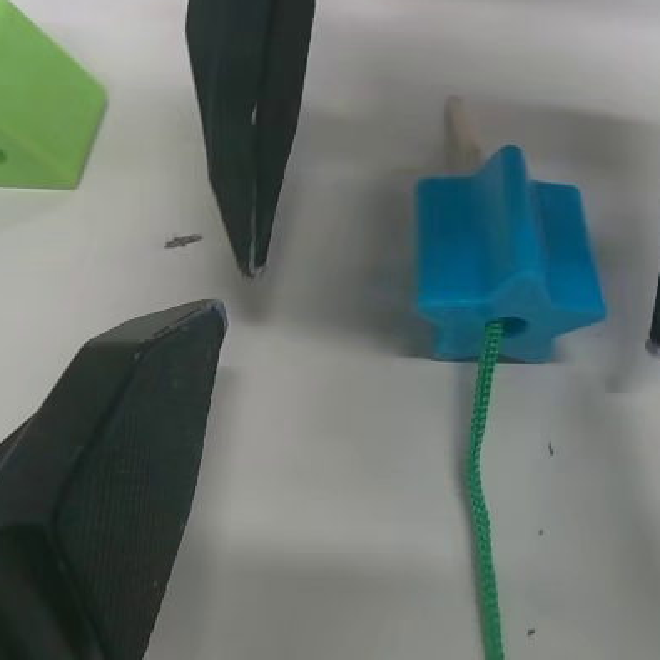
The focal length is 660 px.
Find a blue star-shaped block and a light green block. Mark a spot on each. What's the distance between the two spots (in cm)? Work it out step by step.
Blue star-shaped block: at (503, 251), depth ≈ 10.5 cm
Light green block: at (17, 112), depth ≈ 12.8 cm
Gap in the image plane ≈ 9.5 cm
Depth gap = 12.8 - 10.5 = 2.3 cm
Straight-line distance = √(gap in the image plane² + depth gap²) = √(9.5² + 2.3²) = 9.8 cm
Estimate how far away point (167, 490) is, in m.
0.074
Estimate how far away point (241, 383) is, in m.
0.116
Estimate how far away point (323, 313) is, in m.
0.125
